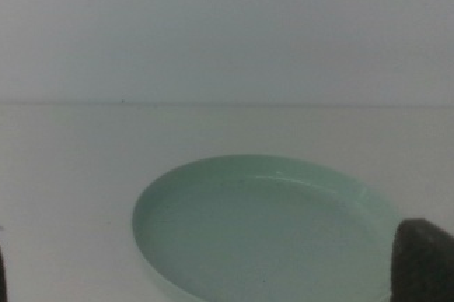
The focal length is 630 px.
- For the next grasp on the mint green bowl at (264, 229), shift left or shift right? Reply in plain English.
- Measured against the claw, the mint green bowl lies right.
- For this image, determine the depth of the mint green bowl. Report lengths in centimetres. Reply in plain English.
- The distance between the lens and the mint green bowl is 44.8 cm.
